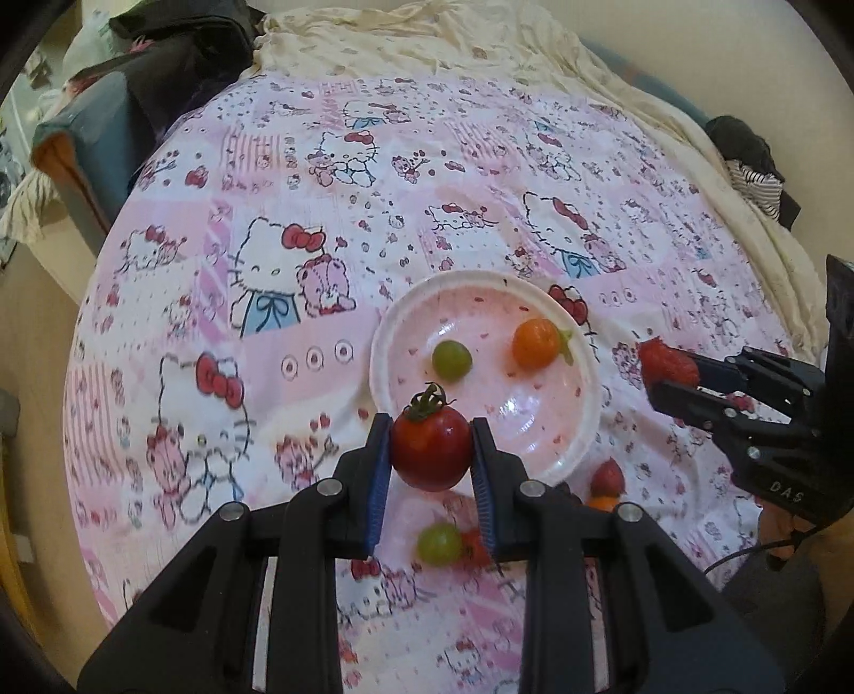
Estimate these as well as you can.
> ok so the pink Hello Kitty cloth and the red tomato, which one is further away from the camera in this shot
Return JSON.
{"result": "pink Hello Kitty cloth"}
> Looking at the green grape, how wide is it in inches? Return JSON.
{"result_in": 1.2}
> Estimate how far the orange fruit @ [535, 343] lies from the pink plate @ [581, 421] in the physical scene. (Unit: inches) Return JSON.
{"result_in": 3.1}
